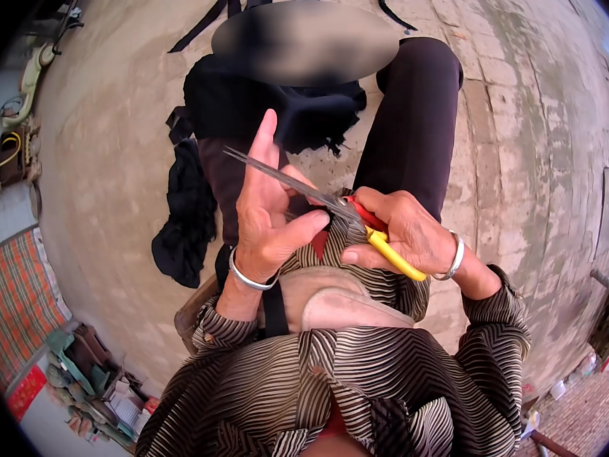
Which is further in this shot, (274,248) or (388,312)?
(388,312)

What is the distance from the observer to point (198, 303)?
335mm

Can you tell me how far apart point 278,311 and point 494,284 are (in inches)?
10.92

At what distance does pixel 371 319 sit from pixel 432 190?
0.198 meters

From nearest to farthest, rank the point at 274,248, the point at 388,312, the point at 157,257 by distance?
1. the point at 274,248
2. the point at 388,312
3. the point at 157,257

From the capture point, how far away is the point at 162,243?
84.5cm

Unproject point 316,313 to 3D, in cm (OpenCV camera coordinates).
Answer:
(1.3, 10.0, 26.4)

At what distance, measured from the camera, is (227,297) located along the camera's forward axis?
247 mm

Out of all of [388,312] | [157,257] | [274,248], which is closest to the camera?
[274,248]

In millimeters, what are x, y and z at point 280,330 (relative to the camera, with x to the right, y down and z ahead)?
(-31, 129, 275)

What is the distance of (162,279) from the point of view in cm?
98.3

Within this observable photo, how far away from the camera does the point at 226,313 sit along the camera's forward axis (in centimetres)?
25.9

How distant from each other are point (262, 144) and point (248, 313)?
0.196 metres

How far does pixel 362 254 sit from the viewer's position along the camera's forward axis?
0.196 metres

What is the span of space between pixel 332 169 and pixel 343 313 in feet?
1.809

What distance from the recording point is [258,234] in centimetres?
20.1

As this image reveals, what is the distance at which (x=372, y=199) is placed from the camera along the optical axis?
21.2 cm

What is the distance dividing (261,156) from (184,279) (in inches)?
35.48

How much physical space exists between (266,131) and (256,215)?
2.91 inches

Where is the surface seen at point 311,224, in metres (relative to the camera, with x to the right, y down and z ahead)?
(0.006, -0.003, 0.191)

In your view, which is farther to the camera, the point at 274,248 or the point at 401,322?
the point at 401,322

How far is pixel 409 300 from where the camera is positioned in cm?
29.0
